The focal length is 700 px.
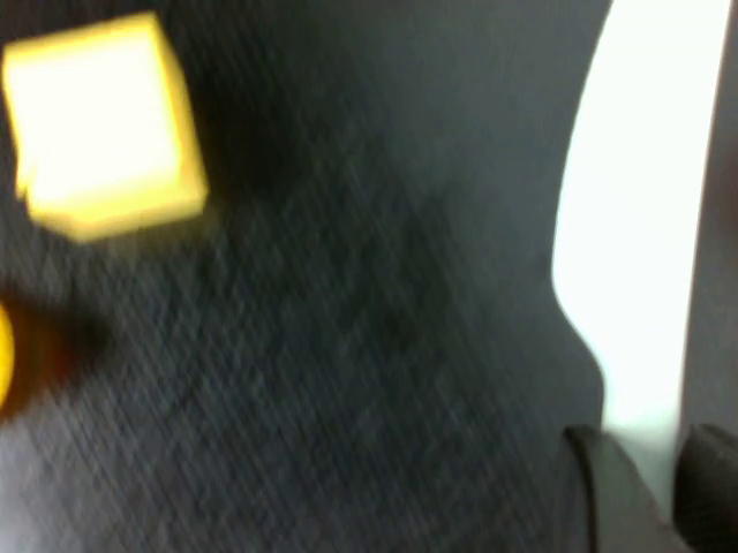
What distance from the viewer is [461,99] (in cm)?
21.0

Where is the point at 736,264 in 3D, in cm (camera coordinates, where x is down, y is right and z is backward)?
(-0.8, 11.3, -21.7)

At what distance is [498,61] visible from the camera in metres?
0.212

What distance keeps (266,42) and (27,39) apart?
0.221ft

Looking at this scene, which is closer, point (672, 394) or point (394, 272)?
point (672, 394)

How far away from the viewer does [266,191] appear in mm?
204

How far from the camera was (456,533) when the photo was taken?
0.205 metres

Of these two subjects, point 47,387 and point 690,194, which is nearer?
point 690,194

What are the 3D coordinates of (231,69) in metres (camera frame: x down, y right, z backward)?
(-0.065, -0.039, -0.205)

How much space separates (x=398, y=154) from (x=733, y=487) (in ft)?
0.444

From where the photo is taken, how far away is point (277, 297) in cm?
20.3

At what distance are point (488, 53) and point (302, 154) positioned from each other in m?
0.064

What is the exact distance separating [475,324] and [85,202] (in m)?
0.112

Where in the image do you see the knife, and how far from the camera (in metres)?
(627,230), 0.119 metres

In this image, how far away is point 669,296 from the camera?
0.116 meters

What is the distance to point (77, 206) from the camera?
169mm

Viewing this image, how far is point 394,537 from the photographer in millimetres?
203
